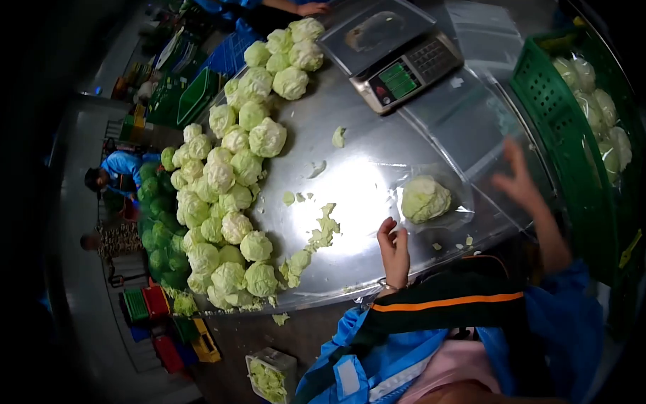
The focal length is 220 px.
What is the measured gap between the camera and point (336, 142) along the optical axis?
0.664m

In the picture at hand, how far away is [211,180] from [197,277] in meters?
0.420

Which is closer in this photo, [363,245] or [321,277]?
[363,245]

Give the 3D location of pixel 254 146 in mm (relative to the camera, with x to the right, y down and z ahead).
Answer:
(-239, -191, 715)

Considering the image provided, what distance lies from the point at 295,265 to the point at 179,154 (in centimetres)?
98.4

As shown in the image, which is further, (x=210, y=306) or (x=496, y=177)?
(x=210, y=306)

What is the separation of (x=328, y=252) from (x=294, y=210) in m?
0.189

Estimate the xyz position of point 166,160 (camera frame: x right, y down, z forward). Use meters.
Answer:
(-1.060, -0.274, 1.179)

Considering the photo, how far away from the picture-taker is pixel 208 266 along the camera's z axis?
2.260 ft

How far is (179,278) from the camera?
1.150 m

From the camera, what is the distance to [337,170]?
0.677 metres

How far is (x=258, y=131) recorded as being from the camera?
687 millimetres

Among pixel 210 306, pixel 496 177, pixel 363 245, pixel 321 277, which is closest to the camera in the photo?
pixel 496 177

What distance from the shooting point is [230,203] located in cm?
78.4

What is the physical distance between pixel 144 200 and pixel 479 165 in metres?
1.828

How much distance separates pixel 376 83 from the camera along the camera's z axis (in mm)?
539

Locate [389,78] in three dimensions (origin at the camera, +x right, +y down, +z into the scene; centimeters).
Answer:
(18.7, -34.5, 52.1)

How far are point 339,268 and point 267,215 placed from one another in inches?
13.63

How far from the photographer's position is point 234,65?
7.683 feet

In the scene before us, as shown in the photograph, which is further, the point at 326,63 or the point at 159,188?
the point at 159,188

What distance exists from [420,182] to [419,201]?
0.047 metres

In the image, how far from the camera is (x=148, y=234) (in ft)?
3.360

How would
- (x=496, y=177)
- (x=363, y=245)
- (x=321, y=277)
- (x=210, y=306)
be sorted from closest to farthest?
(x=496, y=177)
(x=363, y=245)
(x=321, y=277)
(x=210, y=306)
